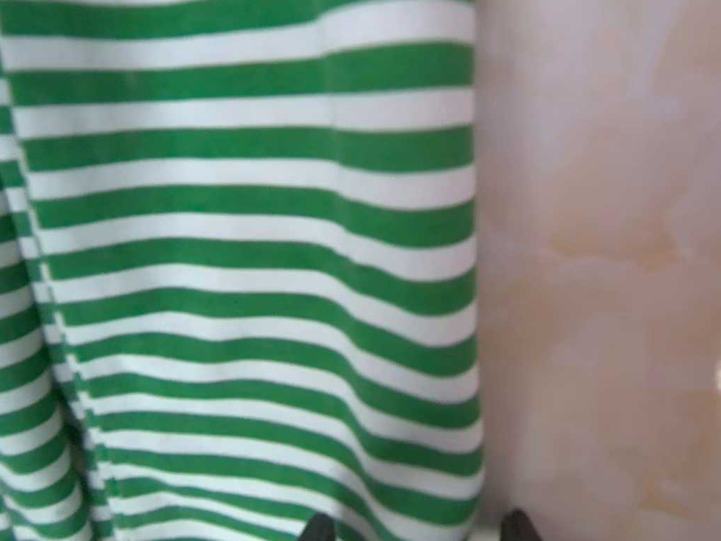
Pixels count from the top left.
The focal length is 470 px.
Does the surface at (511, 53) appear closer to the camera than the surface at (115, 308) in this picture? (yes/no)
Yes

is the surface at (54, 130) more distant from the lens than the surface at (375, 95)
(yes/no)
Yes

In this picture, how far from the camera is the surface at (384, 360), in centimetres?
Approx. 7.8 centimeters

what depth is the surface at (368, 288) at
In centimetres, please.
Approx. 7.5 centimeters

I need the actual distance from the surface at (511, 53) to the surface at (67, 412), not the on-screen one. In centimetres, please.
Approx. 12.7 centimeters

i need the depth for the surface at (67, 412)
In centimetres, please.
Approx. 12.5 centimeters

How long would a straight line from the surface at (375, 95) to the surface at (368, 288) be, in centimetres?
Approx. 2.7 centimeters

